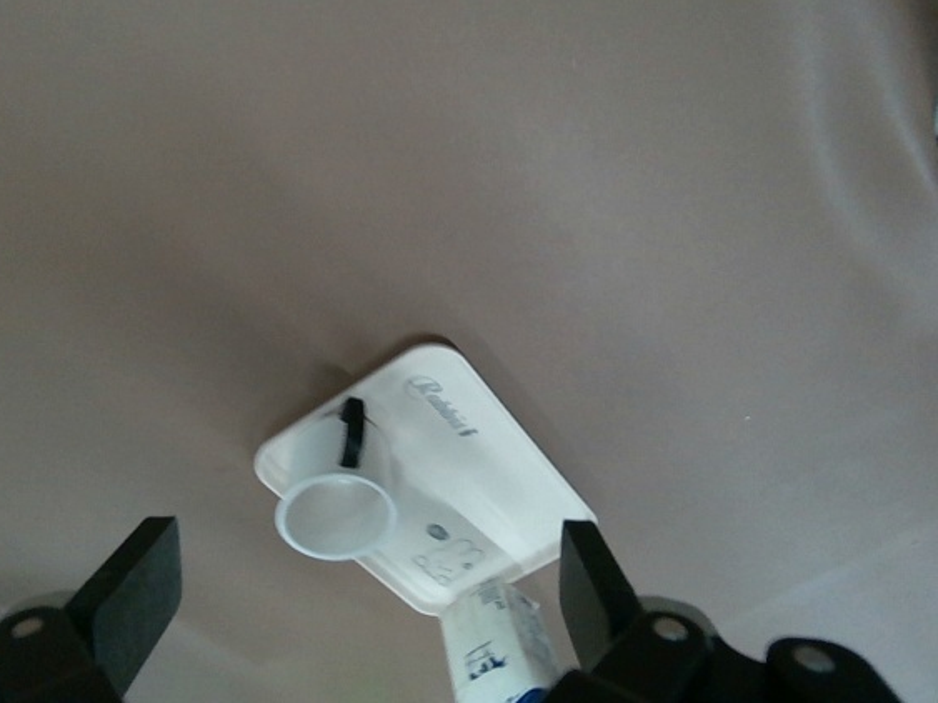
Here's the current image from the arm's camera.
Query: I need to center on the cup near [335, 512]. Shift left or right? Tell me briefly.
Result: For the cup near [335, 512], it's left.
Query: How far to go forward till I'm level with the cup near [335, 512] (millimeters)? Tell me briefly.
Result: Roughly 386 mm ahead of the tips.
